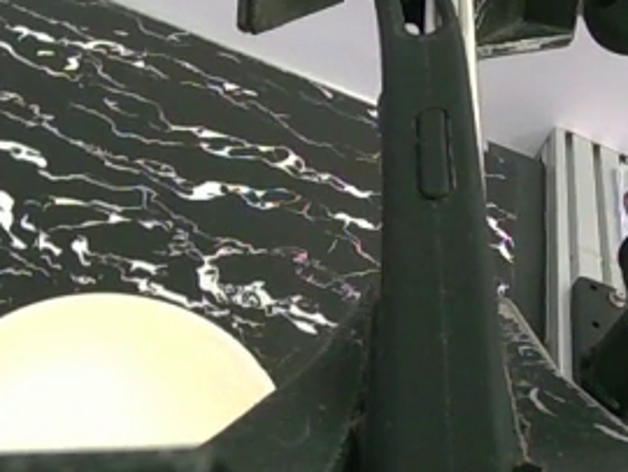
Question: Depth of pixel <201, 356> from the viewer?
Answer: Around 46.7 cm.

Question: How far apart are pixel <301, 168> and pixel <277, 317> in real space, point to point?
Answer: Around 15.2 cm.

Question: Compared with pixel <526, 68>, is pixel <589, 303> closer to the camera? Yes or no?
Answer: Yes.

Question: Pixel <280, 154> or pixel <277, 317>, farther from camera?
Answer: Pixel <280, 154>.

